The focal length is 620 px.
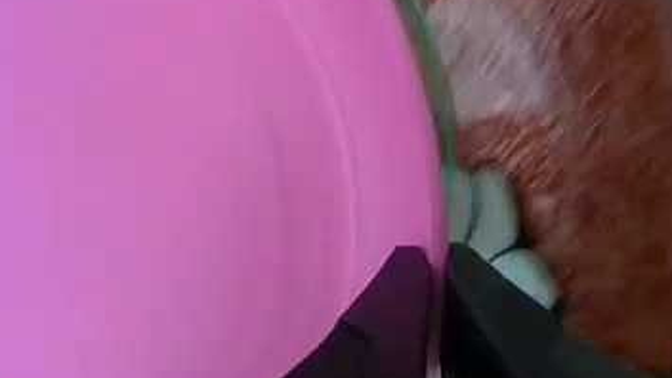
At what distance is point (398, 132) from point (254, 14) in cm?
3.9

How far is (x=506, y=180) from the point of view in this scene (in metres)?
0.145

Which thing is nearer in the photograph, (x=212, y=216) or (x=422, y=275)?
(x=422, y=275)

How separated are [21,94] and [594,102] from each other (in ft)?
0.415

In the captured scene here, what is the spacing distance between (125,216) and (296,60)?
5.3cm

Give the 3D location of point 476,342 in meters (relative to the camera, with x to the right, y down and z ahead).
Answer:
(0.017, 0.018, 0.073)

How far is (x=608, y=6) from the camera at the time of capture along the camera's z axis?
0.426 feet

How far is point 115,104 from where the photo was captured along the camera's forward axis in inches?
5.29

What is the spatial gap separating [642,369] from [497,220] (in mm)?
44

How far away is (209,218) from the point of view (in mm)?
135

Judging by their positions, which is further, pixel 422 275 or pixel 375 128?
pixel 375 128

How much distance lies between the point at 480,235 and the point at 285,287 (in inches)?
1.91

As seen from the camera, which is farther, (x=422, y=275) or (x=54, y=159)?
(x=54, y=159)

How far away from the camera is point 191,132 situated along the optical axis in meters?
0.133

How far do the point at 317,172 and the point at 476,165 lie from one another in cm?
4.4

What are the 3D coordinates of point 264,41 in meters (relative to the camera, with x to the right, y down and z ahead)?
(-0.014, -0.029, 0.122)

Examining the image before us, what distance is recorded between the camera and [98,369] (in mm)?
145

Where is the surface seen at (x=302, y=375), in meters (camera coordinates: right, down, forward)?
(-0.003, 0.019, 0.064)

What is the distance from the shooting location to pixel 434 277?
9.2 cm

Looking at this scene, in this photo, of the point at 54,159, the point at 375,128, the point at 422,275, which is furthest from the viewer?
the point at 54,159

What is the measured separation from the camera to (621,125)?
0.432 ft

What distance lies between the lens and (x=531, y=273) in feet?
0.468

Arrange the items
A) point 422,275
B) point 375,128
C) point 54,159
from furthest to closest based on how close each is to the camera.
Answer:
point 54,159 > point 375,128 > point 422,275
